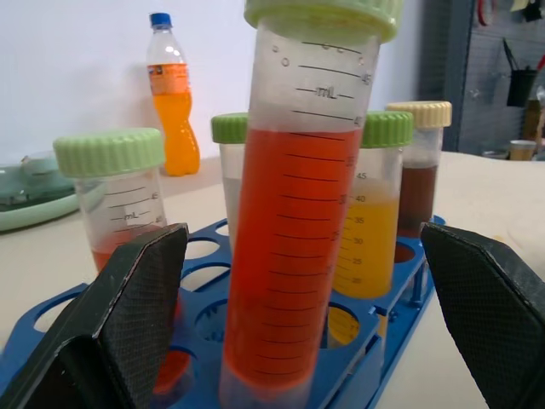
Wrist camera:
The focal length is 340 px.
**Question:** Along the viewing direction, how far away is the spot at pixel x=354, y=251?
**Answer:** 14.5cm

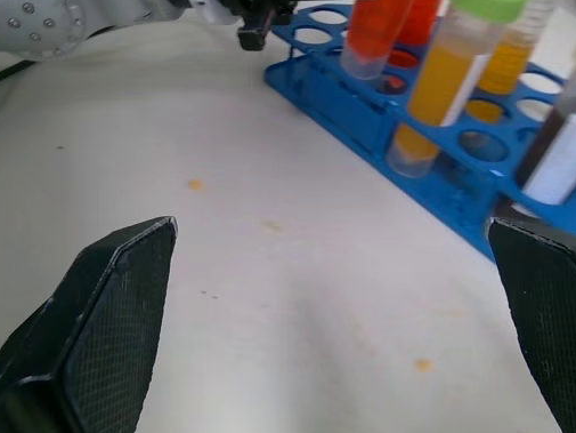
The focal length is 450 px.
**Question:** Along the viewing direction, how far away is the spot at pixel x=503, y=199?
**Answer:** 22.3cm

